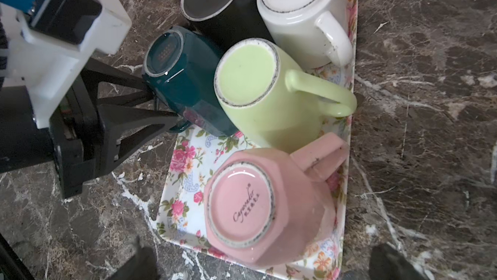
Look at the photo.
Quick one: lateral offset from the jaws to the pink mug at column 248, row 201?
Left: 1 centimeter.

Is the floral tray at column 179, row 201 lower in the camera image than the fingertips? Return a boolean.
False.

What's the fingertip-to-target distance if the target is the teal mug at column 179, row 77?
17 centimeters.

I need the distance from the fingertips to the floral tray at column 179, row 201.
24 centimeters.

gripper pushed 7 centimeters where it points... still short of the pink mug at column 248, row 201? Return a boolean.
False

